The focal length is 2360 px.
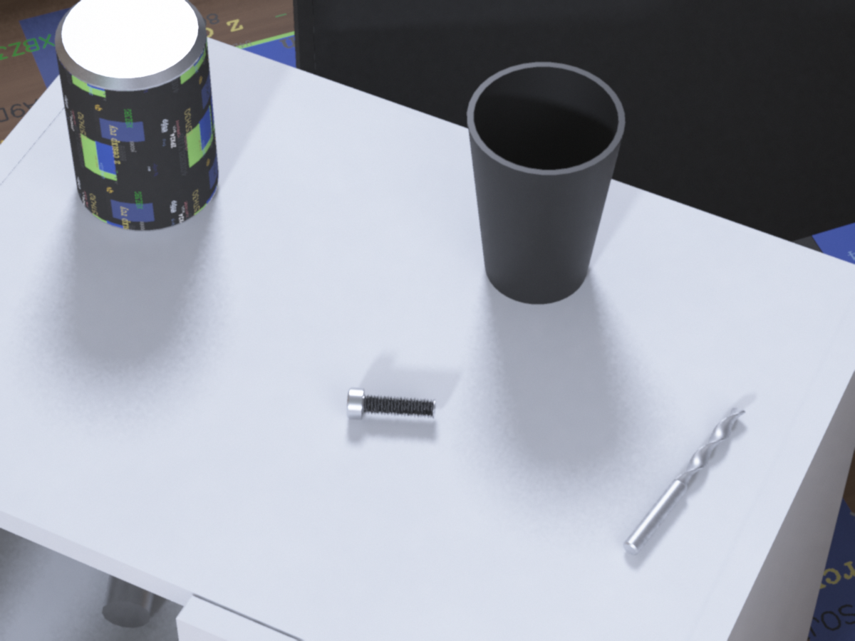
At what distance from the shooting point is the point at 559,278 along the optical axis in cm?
116.9

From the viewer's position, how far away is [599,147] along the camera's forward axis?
1.153m

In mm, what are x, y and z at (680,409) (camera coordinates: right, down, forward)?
(123, 43, 1143)

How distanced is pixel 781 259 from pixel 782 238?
458mm

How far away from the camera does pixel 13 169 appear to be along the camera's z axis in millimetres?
1240

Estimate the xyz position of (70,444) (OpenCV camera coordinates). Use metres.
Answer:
(-0.170, 0.059, 1.126)

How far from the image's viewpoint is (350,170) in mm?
1242

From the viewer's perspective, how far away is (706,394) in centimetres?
114.8

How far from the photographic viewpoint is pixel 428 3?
4.441 feet

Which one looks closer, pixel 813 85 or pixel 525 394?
pixel 525 394

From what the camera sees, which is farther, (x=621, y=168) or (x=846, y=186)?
(x=846, y=186)

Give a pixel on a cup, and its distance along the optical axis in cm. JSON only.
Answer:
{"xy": [539, 205], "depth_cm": 111.5}

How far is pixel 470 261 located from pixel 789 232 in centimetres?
50.9

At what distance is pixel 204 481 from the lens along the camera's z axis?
1.113 metres

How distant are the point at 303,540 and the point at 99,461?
10.8 centimetres

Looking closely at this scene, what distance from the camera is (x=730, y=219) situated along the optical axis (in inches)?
63.67

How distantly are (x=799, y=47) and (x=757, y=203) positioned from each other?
143 millimetres
